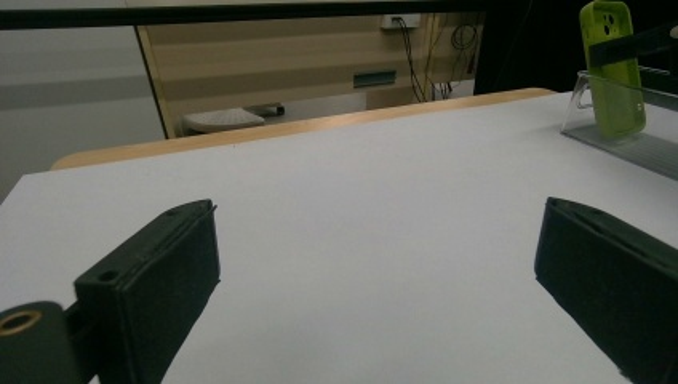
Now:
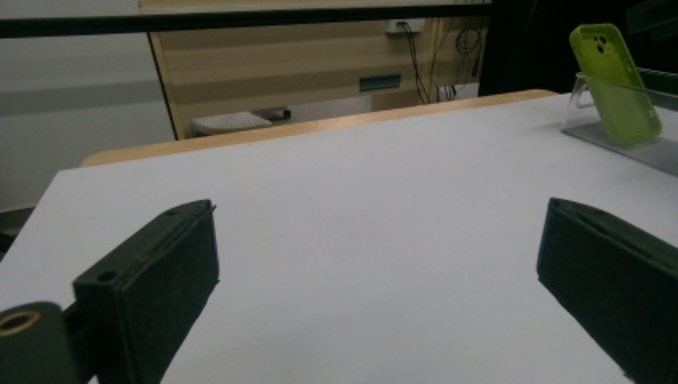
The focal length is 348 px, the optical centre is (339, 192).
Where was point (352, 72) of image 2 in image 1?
[346, 68]
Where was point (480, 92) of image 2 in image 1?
[476, 89]
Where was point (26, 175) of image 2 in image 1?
[9, 173]
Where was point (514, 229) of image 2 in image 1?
[512, 241]
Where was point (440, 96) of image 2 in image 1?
[435, 94]
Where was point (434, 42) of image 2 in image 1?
[429, 38]
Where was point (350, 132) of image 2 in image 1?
[340, 132]
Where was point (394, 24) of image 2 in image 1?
[388, 19]
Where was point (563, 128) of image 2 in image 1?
[563, 130]
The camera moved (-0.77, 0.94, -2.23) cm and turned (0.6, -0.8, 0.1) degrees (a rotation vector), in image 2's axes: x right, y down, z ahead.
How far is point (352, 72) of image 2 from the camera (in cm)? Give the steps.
In image 1: (346, 68)
Lens distortion: small
Without the rotation = (346, 68) rotated by (-0.6, 0.8, -0.1) degrees = (351, 72)
Parallax in x = 351 − 352 = -1 px, too small to triangulate
Estimated depth ≈ 152.6 cm
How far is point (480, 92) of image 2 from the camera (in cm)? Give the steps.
In image 1: (476, 89)
Lens distortion: small
Without the rotation = (476, 89) rotated by (-0.6, 0.8, -0.1) degrees = (481, 92)
Parallax in x = 481 − 480 = 1 px, too small to triangulate
Estimated depth ≈ 172.3 cm
